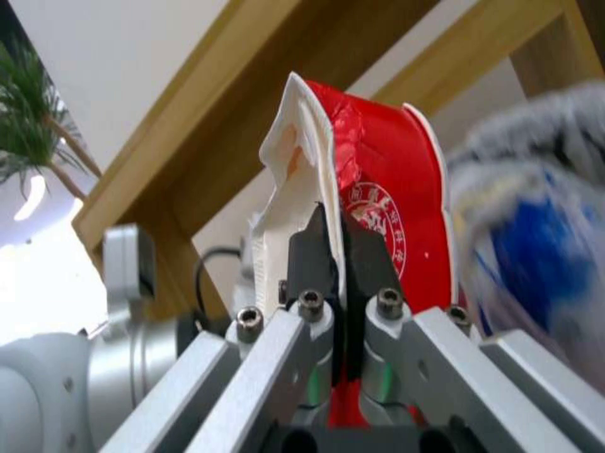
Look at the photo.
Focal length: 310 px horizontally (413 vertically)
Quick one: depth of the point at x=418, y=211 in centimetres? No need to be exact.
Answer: 15 cm
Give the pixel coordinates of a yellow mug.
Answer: can't see any yellow mug
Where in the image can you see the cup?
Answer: x=378, y=207
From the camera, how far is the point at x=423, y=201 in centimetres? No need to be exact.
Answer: 15 cm
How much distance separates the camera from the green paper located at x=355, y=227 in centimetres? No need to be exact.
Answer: no green paper in this image
